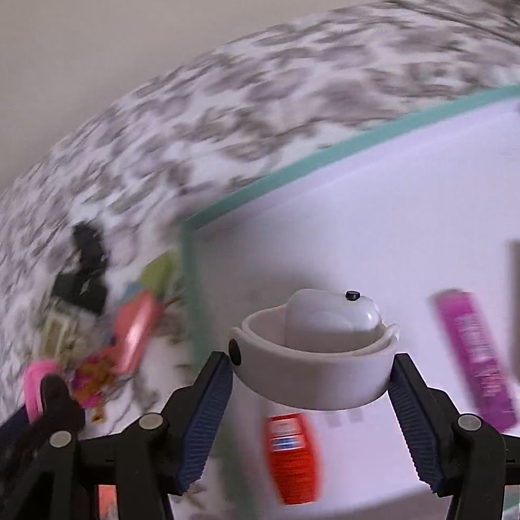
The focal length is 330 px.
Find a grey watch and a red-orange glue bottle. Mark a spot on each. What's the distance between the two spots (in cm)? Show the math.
Grey watch: at (316, 360), depth ~ 9.1 cm
Red-orange glue bottle: at (293, 450), depth ~ 15.1 cm
Offset in the image plane ~ 6.7 cm
Depth offset = 15.1 - 9.1 = 6.0 cm
Distance = sqrt(offset in the image plane**2 + depth offset**2) = sqrt(6.7**2 + 6.0**2) = 9.0 cm
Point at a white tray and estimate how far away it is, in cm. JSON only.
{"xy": [406, 199], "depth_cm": 20.1}
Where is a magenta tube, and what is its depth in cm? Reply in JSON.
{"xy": [478, 350], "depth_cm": 14.7}
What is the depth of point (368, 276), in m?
0.191
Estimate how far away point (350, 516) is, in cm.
14.5
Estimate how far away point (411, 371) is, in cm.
9.8
